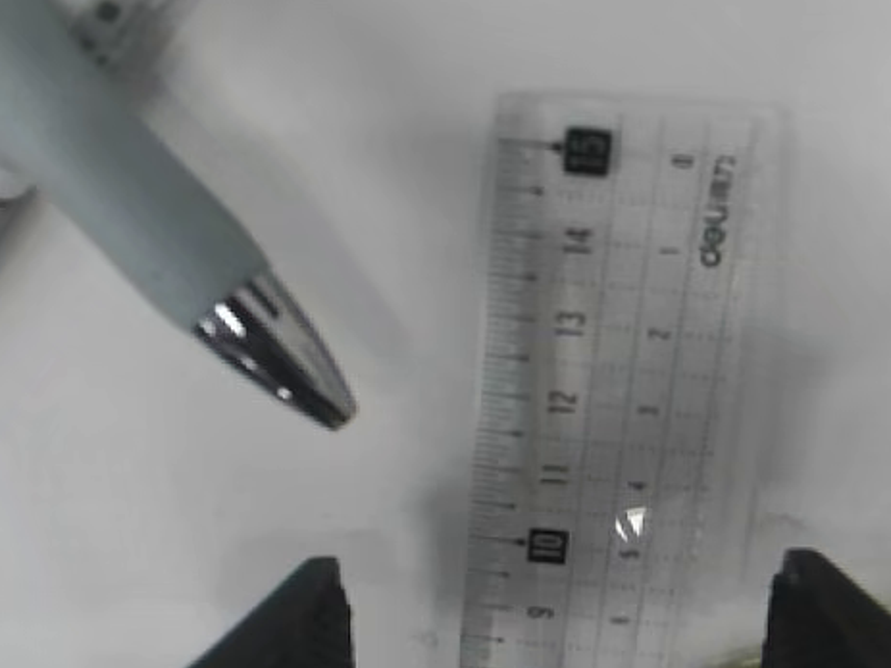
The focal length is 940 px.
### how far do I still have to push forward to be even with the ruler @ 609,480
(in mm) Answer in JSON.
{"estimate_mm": 7}

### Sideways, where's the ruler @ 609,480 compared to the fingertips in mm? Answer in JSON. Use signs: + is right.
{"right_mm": 7}

